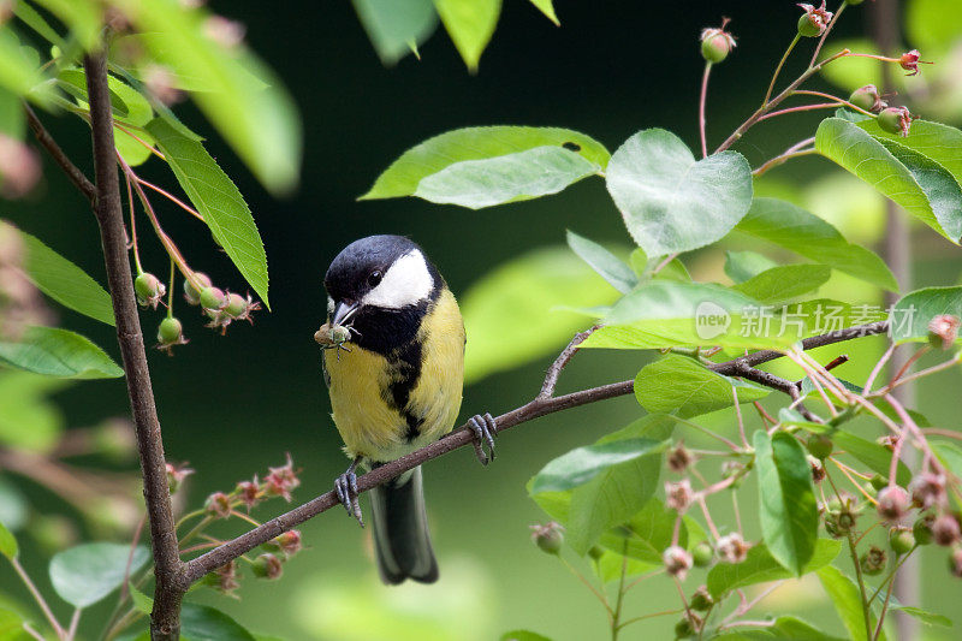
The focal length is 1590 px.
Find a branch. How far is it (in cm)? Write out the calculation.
Position in the image: (467, 437)
Edge pixels: (188, 562), (885, 321)
Size in the image = √((885 - 188)² + (562 - 321)²) = 737 px
True size ≈ 24.6 cm
Depth = focal length · true size / size in the image = 1590 · 24.6 / 737 = 53.1 cm
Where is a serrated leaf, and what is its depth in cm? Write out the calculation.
Position in the image: (477, 150)
Edge pixels: (360, 199), (603, 146)
Size in the image = √((603 - 360)² + (199 - 146)²) = 249 px
True size ≈ 8.4 cm
Depth = focal length · true size / size in the image = 1590 · 8.4 / 249 = 53.6 cm
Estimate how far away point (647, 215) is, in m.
0.466
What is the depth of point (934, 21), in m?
0.560
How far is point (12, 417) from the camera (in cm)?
56.1
